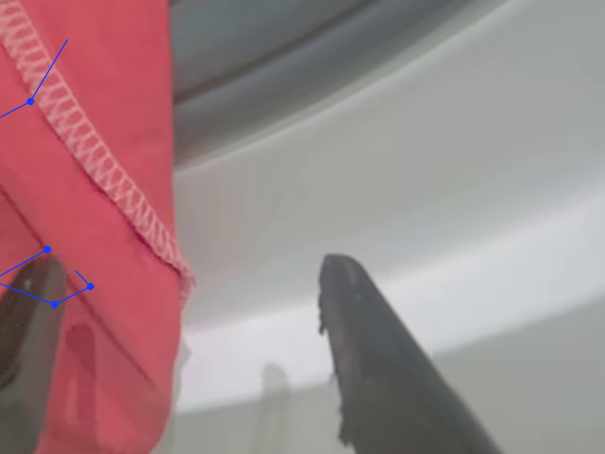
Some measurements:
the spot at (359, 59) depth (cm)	11.8
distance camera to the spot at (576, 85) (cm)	12.9
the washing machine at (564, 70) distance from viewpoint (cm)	12.6
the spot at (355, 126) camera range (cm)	13.2
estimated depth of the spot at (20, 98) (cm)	11.2
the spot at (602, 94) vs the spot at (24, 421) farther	spot at (602, 94)
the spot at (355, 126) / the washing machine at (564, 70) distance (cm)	3.9
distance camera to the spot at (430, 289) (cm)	17.0
